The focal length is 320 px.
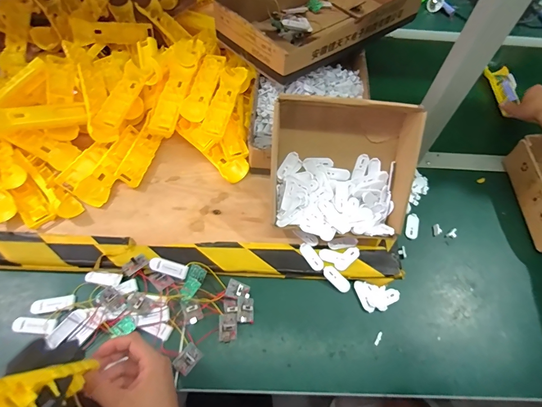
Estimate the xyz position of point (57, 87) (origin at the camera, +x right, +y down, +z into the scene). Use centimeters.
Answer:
(-38.5, -20.9, 58.0)

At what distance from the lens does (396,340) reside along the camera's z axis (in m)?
0.48

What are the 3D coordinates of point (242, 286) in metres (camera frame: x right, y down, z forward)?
(-0.044, 0.128, 0.493)

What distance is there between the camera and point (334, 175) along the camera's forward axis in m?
0.54

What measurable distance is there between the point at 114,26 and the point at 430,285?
816 millimetres

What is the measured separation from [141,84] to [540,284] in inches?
31.81

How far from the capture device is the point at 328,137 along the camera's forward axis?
52.7 centimetres

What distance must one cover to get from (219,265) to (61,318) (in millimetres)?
235

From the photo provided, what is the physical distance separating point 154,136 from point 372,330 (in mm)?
511

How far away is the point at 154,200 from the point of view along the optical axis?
567mm

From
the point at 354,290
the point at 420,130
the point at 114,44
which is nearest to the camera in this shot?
the point at 420,130

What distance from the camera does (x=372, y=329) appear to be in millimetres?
488

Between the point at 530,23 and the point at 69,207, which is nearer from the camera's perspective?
the point at 69,207

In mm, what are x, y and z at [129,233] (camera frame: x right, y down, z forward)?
(-235, 50, 532)

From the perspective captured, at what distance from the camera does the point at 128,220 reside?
0.54 m

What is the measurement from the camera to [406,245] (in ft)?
1.83

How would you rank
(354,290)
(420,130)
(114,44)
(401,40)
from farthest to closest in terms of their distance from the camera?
(401,40)
(114,44)
(354,290)
(420,130)

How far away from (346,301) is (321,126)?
0.28 m

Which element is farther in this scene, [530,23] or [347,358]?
[530,23]

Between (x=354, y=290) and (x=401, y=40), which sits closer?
(x=354, y=290)

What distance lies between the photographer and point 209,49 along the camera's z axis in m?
0.67

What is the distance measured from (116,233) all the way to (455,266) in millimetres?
572

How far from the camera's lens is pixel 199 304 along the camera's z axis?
0.48 m
